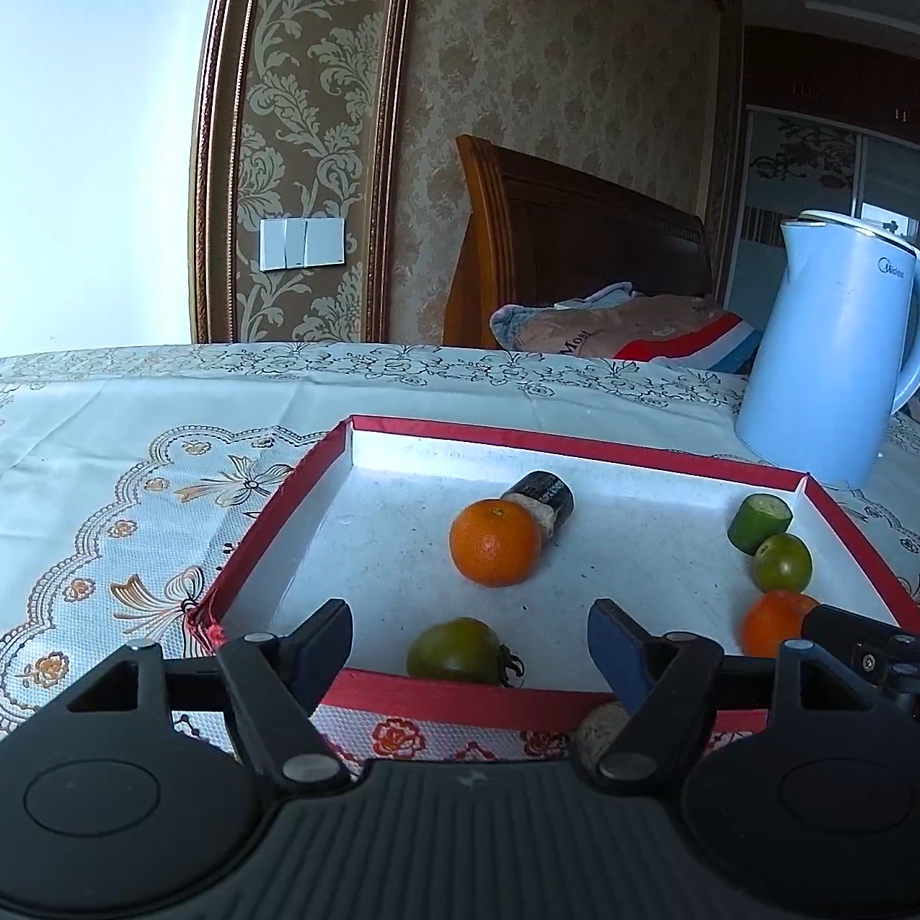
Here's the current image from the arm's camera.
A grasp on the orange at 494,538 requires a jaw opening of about 0.043 m.
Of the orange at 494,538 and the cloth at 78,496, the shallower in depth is the orange.
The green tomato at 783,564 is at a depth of 0.244 m.
